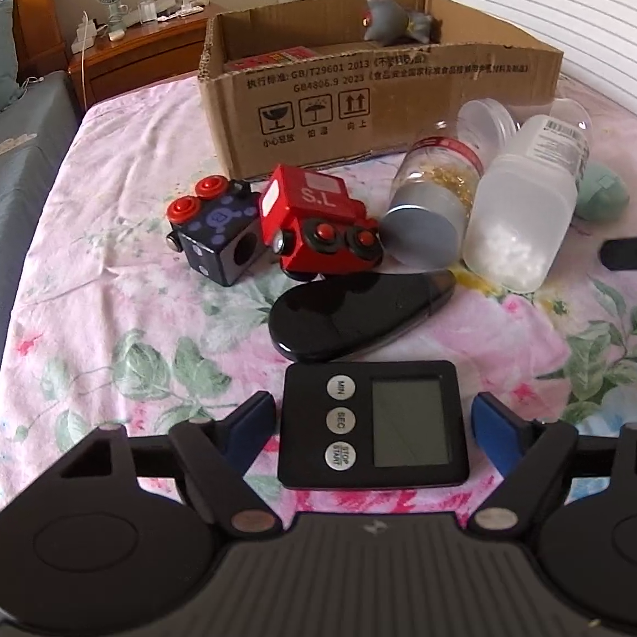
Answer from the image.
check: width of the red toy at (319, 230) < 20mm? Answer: No
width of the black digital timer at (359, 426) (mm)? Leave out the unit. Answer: 67
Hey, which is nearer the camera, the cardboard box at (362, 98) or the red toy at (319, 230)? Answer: red toy
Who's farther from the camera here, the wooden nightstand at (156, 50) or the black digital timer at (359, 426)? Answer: wooden nightstand
